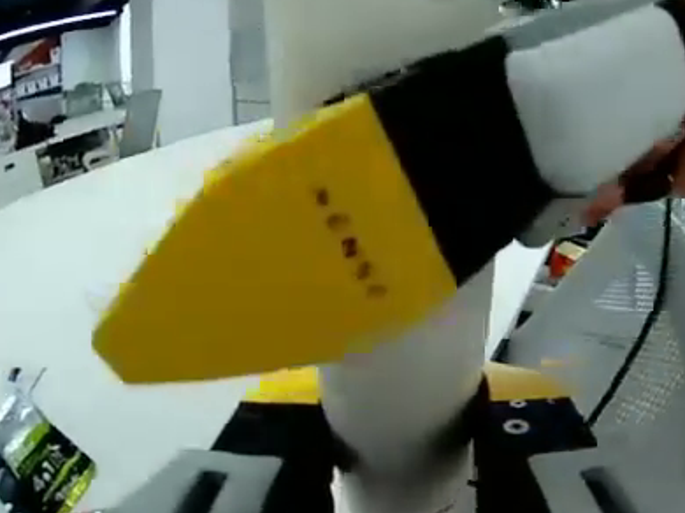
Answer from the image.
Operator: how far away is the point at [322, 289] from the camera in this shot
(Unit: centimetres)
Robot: 4 cm
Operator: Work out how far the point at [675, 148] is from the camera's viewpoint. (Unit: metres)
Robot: 0.09 m
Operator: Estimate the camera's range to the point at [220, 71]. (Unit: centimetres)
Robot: 282 cm
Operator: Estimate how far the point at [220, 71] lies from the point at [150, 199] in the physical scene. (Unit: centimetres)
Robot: 265 cm
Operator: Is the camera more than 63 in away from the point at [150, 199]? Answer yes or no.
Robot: no
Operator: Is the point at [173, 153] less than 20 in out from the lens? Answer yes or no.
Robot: no
